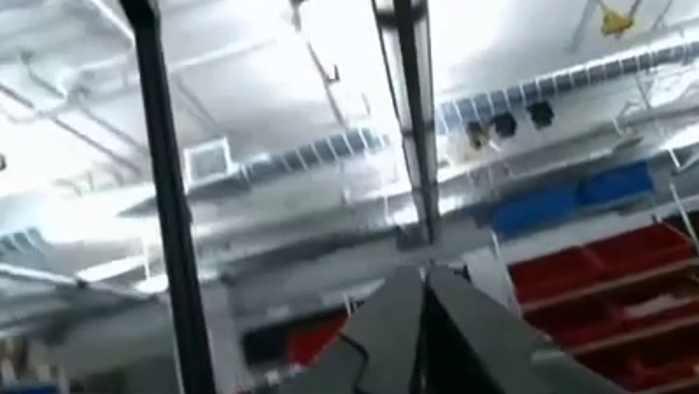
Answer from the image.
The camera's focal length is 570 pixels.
Query: distance from camera to the spot at (612, 149) in meters?
Result: 4.59 meters
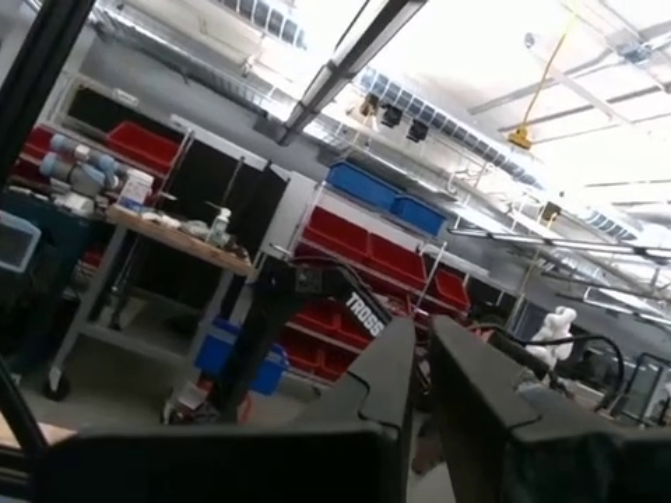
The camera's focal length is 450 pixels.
Query: distance from camera to the spot at (227, 118) in meters?
Result: 4.92 meters
